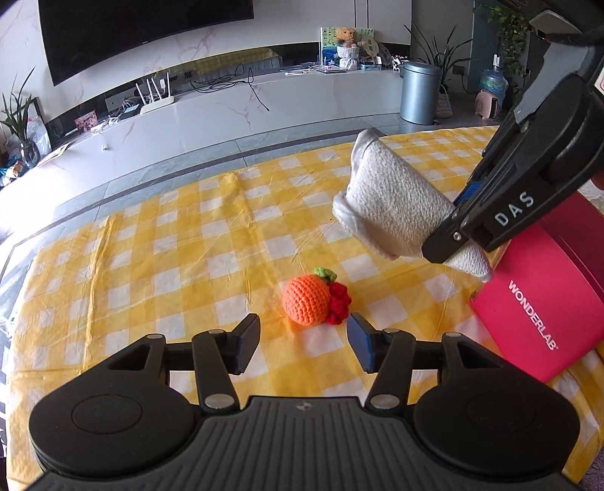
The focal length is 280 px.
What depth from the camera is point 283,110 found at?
144.0cm

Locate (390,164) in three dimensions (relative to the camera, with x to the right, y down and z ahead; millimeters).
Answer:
(46, -48, 142)

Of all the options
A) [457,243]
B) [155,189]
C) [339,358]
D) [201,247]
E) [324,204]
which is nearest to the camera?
[457,243]

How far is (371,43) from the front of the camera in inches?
57.33

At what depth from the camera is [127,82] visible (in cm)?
116.1

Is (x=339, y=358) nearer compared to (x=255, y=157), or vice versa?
(x=339, y=358)

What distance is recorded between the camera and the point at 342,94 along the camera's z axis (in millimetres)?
1492

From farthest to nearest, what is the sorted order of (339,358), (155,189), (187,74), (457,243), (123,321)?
(187,74), (155,189), (123,321), (339,358), (457,243)

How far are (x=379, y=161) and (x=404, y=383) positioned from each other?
11.3 cm

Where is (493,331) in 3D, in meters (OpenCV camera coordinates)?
(0.168, 0.069, 0.202)

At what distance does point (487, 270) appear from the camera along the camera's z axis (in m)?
0.153

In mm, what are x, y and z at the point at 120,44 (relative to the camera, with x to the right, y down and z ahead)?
(-964, -1096, 928)

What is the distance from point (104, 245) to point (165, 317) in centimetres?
17.6

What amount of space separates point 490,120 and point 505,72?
83.8 cm

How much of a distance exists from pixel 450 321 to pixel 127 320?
1.002 ft

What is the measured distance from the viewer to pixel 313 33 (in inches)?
53.84

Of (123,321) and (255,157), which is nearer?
(123,321)

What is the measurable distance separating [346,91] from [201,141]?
35.48 inches

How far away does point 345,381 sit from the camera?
194 millimetres

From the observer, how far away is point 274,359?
0.685 feet

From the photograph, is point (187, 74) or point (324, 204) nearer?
point (324, 204)

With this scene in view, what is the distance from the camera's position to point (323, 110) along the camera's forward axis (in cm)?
152.7

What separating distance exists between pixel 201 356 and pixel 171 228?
0.281 meters
